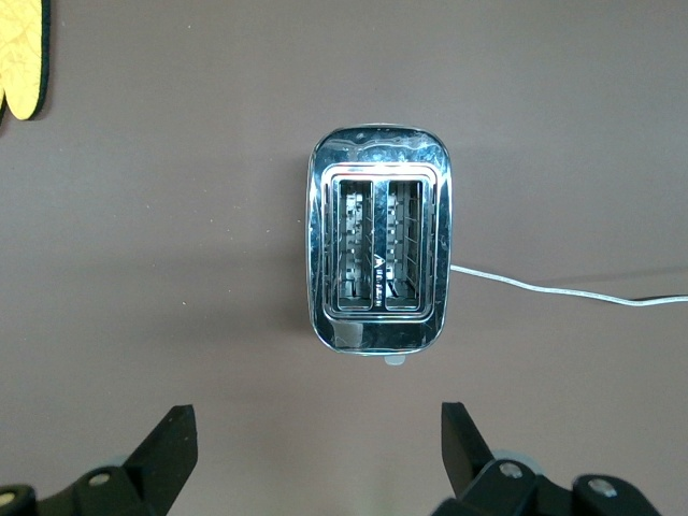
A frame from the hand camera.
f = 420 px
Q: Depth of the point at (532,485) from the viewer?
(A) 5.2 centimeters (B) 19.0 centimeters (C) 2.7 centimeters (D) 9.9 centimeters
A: (D)
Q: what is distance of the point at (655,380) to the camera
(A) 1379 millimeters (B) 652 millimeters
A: (B)
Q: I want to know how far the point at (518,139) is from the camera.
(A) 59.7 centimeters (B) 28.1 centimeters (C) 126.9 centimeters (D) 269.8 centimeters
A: (A)
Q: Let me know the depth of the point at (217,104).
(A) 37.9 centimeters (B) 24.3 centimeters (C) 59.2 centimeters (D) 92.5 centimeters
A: (C)
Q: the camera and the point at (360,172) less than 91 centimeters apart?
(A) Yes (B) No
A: (A)
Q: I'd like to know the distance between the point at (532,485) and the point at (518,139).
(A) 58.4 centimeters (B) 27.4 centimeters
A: (A)
